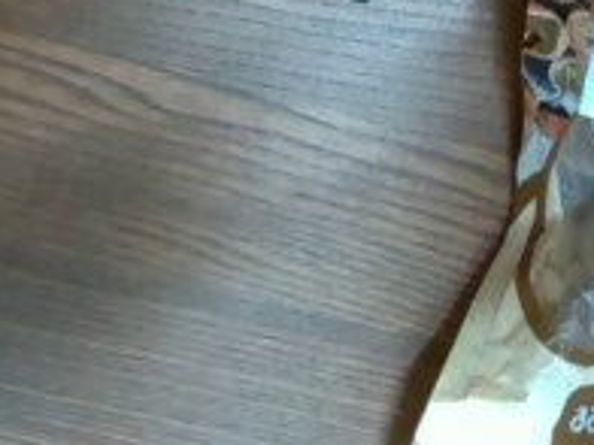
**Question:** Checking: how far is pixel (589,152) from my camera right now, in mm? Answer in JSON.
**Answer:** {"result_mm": 341}

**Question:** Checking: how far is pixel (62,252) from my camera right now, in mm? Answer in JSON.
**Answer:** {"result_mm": 349}

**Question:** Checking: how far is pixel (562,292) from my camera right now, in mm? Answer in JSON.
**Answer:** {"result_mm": 348}

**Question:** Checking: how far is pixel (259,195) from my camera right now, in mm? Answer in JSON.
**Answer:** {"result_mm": 354}

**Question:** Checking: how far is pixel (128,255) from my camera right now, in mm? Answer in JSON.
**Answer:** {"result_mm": 352}

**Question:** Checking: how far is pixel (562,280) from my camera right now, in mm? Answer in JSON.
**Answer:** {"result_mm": 349}

